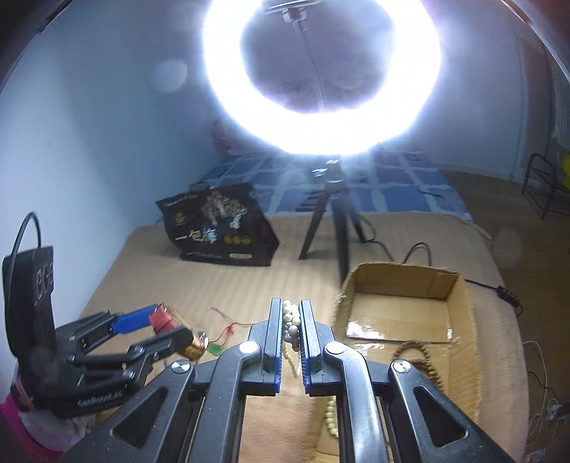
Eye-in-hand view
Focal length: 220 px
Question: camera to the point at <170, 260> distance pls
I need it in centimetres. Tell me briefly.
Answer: 48.3 cm, roughly.

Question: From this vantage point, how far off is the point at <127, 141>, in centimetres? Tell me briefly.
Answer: That's 53.1 cm.

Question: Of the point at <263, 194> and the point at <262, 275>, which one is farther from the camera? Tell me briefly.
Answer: That would be the point at <263, 194>.

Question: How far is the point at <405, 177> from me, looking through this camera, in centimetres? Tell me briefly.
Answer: Somewhere near 60.7 cm.

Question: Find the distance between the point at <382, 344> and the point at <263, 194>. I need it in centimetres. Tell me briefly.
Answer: Best guess: 53.8 cm.

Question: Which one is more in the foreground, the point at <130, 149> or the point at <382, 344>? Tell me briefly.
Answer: The point at <382, 344>, I think.

